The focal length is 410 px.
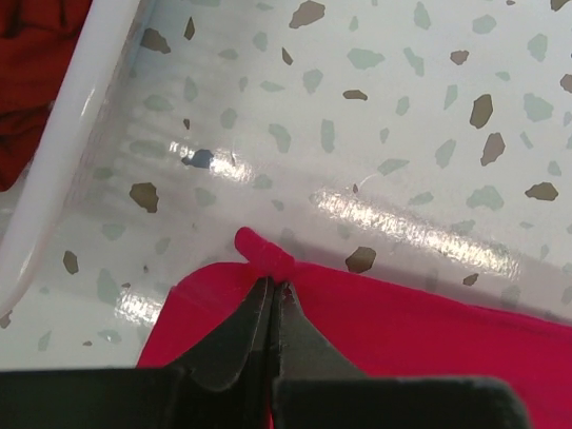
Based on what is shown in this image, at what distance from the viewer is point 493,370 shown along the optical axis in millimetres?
225

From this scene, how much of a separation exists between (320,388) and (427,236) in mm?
223

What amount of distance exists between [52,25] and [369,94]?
0.531 ft

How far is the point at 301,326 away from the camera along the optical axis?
99 millimetres

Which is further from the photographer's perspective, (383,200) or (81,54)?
(383,200)

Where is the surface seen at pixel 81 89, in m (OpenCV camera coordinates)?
(-0.065, -0.040, 0.133)

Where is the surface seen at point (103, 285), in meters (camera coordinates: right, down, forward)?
(-0.107, 0.041, 0.242)

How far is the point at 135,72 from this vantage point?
23.8 centimetres

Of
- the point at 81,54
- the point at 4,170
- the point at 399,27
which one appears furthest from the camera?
the point at 399,27

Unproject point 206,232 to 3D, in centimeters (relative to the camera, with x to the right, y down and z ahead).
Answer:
(-4.6, 1.1, 24.1)

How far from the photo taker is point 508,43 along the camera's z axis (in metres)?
0.24

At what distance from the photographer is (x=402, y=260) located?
0.24m

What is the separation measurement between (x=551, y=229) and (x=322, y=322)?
0.15m

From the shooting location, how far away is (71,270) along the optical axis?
241 mm

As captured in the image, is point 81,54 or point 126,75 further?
point 126,75

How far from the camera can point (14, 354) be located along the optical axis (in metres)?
0.24

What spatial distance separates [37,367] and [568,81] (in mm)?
356

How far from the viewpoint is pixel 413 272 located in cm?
24.1

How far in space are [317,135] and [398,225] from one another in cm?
7.1

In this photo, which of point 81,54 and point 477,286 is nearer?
point 81,54

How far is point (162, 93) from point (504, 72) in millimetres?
199

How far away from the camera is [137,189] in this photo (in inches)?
9.44

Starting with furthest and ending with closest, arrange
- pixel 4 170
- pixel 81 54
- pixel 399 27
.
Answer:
1. pixel 399 27
2. pixel 4 170
3. pixel 81 54
